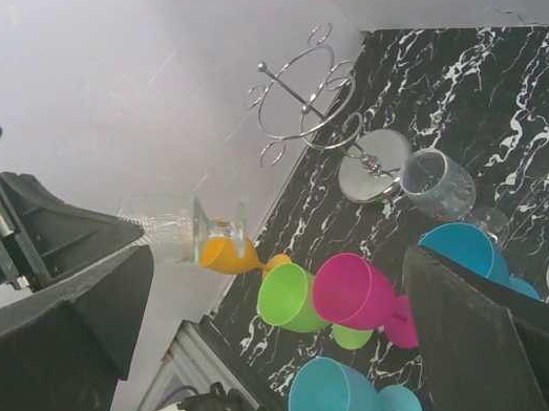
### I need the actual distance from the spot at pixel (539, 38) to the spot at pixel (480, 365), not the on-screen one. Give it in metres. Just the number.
0.741

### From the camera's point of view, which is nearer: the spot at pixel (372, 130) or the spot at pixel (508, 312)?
spot at pixel (508, 312)

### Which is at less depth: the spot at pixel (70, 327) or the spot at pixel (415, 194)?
spot at pixel (70, 327)

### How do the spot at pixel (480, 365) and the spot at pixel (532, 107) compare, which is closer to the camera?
spot at pixel (480, 365)

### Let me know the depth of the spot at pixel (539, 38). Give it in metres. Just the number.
0.673

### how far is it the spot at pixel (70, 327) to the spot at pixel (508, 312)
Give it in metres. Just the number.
0.086

